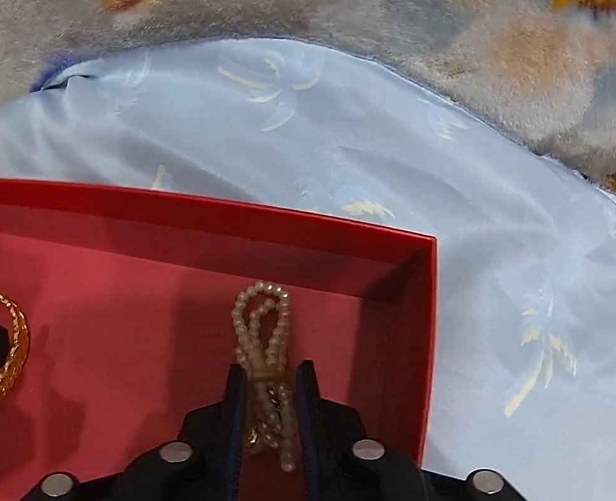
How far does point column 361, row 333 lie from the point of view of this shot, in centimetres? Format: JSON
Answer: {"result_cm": 14.6}
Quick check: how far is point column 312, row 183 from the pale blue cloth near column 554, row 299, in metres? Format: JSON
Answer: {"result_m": 0.117}
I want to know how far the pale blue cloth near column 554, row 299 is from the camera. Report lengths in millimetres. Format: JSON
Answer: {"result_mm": 144}
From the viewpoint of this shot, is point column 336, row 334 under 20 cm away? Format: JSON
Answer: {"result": true}
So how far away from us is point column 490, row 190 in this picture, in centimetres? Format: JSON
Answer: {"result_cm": 15.5}
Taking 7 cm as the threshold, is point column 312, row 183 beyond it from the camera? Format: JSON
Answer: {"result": true}
